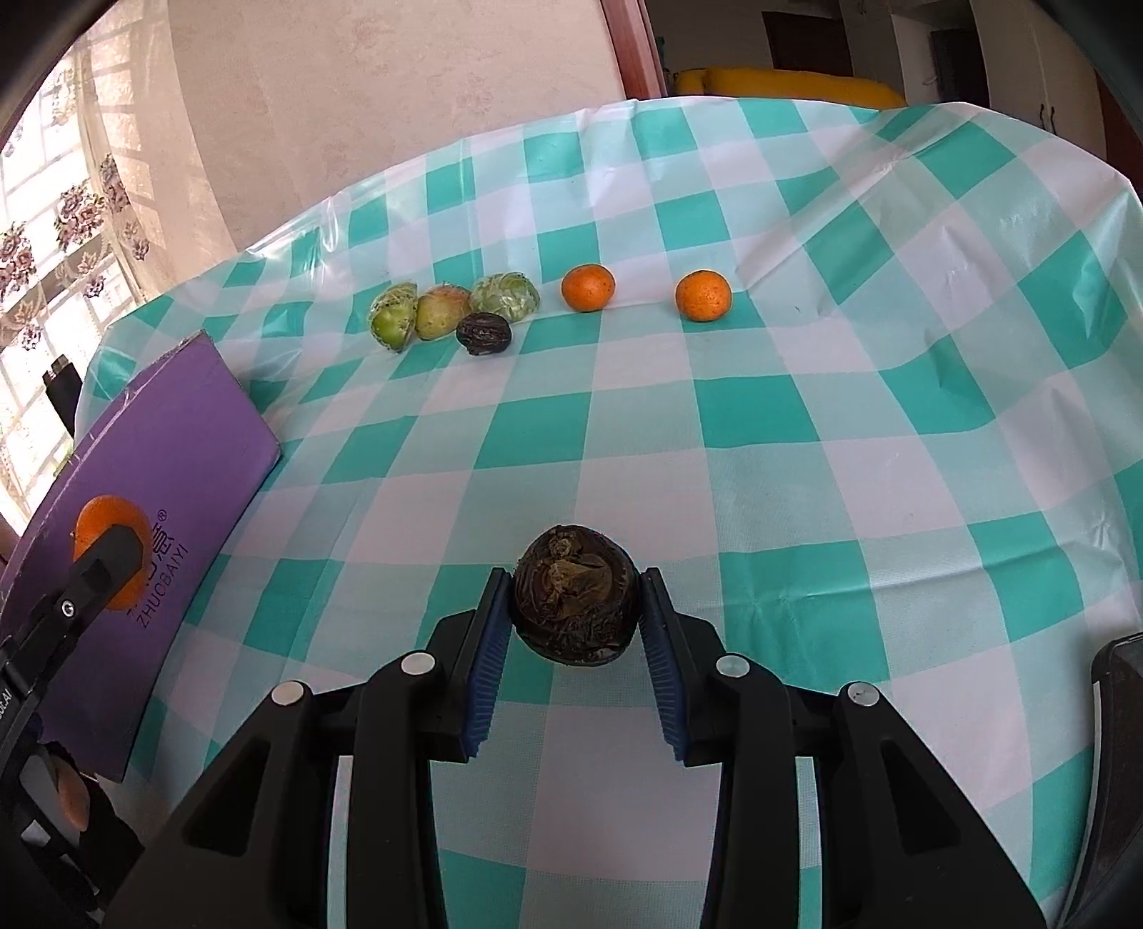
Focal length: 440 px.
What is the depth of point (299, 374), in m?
0.404
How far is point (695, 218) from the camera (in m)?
0.323
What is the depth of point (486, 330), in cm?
29.7
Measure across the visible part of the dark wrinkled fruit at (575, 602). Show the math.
Actual span ~ 3.8 cm
Edge pixels: (571, 665), (582, 527)
Span in the image = sqrt((582 - 571)**2 + (665 - 527)**2) = 138 px
